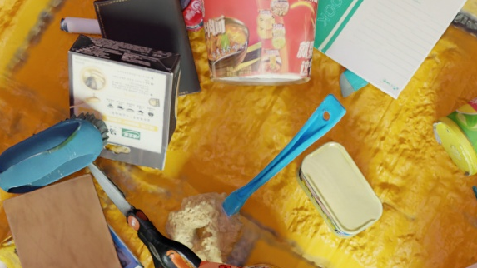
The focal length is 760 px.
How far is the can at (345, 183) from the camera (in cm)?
82.1
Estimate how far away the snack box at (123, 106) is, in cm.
83.4
